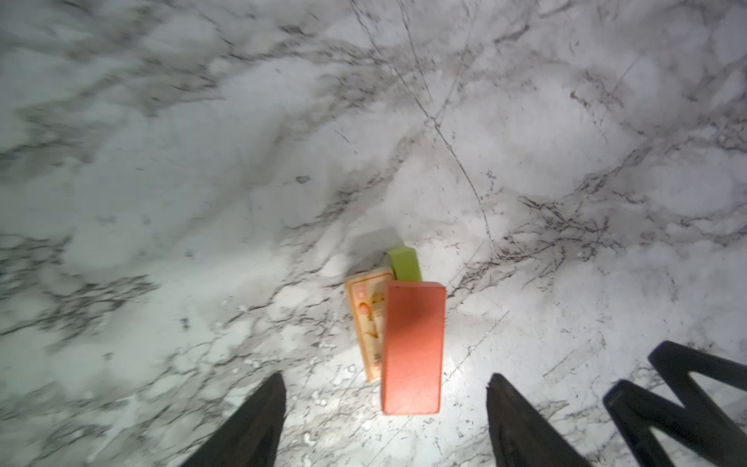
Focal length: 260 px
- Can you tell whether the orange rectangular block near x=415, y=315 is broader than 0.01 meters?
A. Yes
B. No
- A
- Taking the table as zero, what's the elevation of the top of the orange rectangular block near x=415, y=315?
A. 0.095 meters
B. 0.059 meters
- B
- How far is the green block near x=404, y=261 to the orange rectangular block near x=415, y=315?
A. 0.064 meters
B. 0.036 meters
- B
